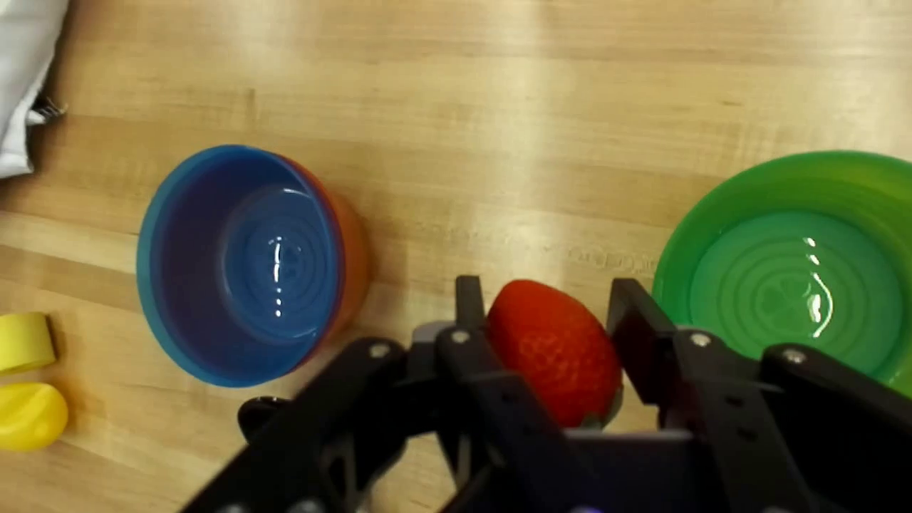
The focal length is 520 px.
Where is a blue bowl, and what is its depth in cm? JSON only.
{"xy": [286, 263], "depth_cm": 29.8}
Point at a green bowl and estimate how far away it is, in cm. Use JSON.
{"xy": [783, 278], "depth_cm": 23.3}
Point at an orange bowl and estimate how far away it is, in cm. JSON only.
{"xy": [353, 263], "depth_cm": 26.5}
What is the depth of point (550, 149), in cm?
26.9
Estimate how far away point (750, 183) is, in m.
0.202
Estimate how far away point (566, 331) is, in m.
0.149
